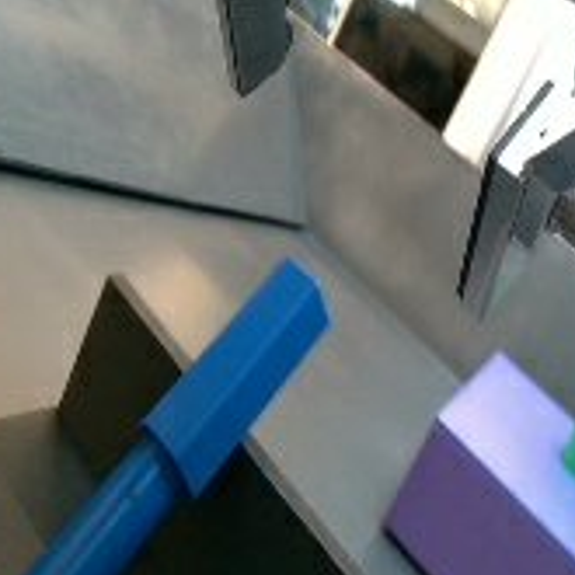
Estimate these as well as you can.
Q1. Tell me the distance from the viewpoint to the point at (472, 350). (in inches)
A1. About 21.0 inches

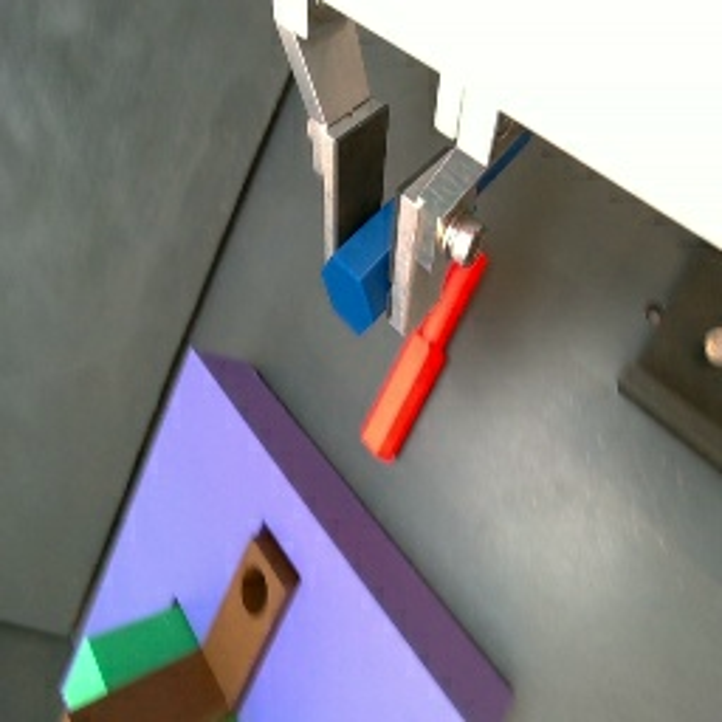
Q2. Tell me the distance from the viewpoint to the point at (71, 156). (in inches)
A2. About 12.4 inches

